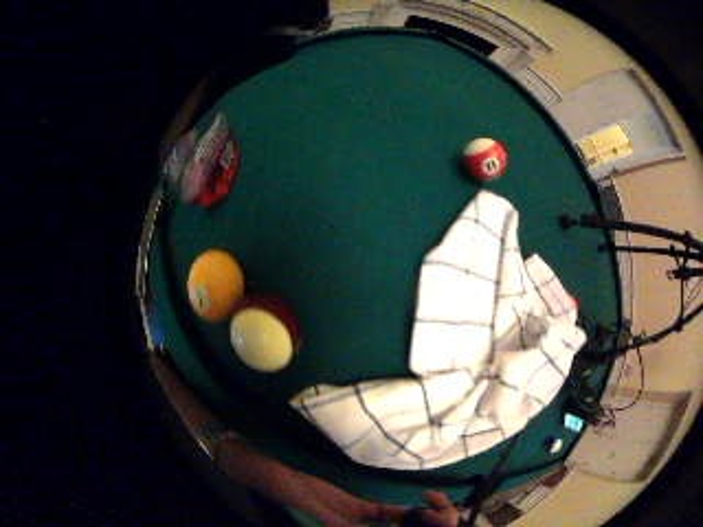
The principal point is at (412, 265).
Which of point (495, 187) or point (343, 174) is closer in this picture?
point (343, 174)

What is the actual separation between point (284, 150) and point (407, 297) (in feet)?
0.811

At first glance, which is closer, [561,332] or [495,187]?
[561,332]

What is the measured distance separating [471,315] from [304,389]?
212mm

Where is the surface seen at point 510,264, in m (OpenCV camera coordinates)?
(0.131, -0.001, 0.217)

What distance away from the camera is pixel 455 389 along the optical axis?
0.167 m

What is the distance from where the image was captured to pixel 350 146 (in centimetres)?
19.2

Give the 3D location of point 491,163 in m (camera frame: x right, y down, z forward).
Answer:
(0.102, -0.132, 0.194)

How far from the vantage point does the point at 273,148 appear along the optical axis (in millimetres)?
158

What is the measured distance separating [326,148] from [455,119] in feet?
0.803

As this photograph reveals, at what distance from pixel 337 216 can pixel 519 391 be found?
0.957 feet

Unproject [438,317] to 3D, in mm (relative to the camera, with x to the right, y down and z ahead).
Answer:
(28, 55, 185)

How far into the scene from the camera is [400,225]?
0.645ft

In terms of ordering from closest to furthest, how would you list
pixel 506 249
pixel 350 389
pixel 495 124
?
pixel 350 389, pixel 506 249, pixel 495 124

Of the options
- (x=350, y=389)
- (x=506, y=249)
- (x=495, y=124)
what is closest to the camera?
(x=350, y=389)

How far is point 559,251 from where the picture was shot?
30.0 cm

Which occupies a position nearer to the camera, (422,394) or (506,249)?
(422,394)

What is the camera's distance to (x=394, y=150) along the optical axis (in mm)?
210

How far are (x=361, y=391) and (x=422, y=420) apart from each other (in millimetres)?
78

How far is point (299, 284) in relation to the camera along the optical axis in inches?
6.05

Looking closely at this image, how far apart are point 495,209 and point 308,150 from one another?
0.264m

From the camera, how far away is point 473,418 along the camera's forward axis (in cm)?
15.8

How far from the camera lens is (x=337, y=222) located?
0.175 metres
